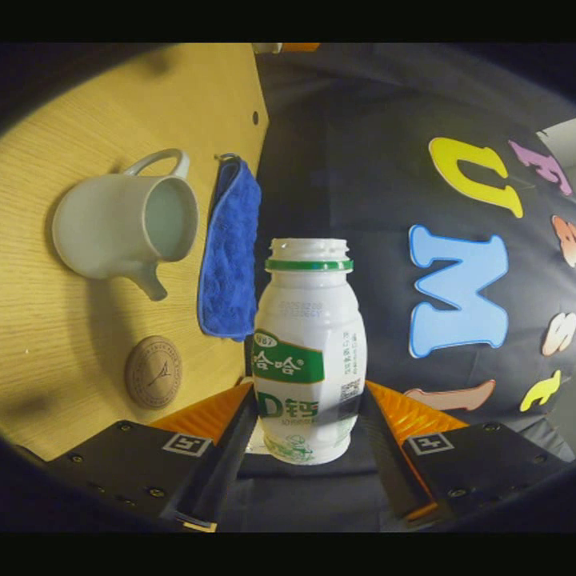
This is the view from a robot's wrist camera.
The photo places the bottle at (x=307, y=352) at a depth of 4.2 inches.
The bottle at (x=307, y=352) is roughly 2.1 inches across.
